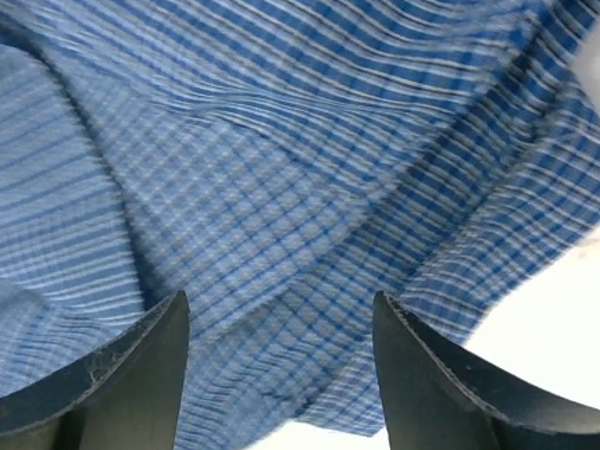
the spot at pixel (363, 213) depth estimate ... 20.2 cm
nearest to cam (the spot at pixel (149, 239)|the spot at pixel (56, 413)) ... the spot at pixel (56, 413)
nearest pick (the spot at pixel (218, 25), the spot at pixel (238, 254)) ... the spot at pixel (218, 25)
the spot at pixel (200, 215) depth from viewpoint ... 22.2 cm
